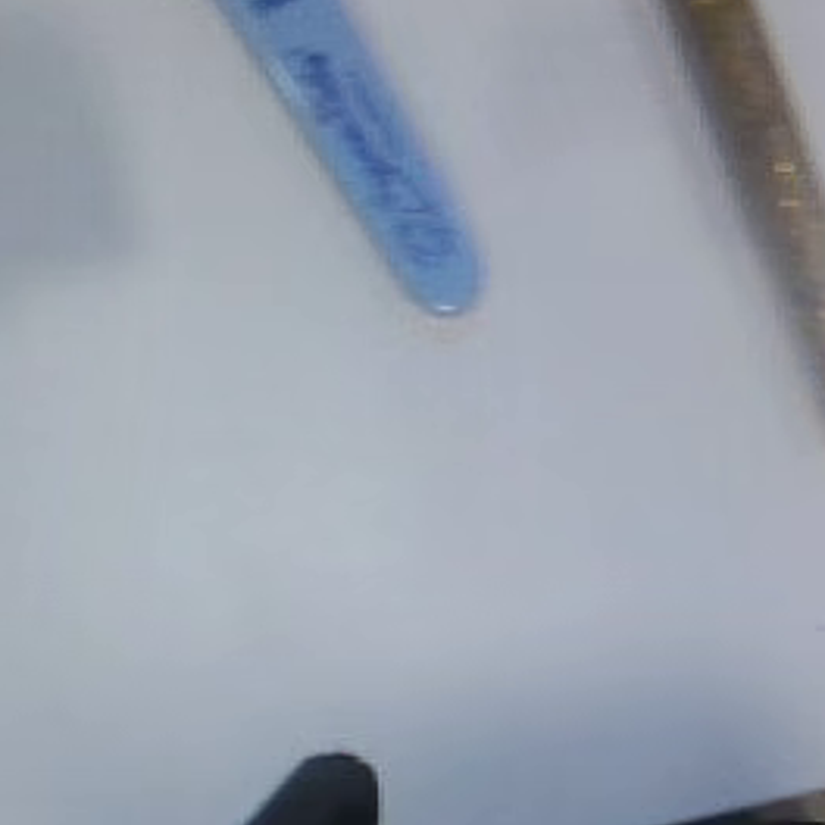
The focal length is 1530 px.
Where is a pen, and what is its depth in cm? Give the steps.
Pixel: (710, 4)
Edges: (718, 133), (791, 105)
Apparent span = √((791 - 718)² + (133 - 105)²) = 78 px
Physical span ≈ 1.4 cm
Depth = focal length × physical span / apparent span = 1530 × 1.4 / 78 = 27.5 cm
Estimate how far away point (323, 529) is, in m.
0.27
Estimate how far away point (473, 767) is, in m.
0.29
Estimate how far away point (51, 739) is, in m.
0.26
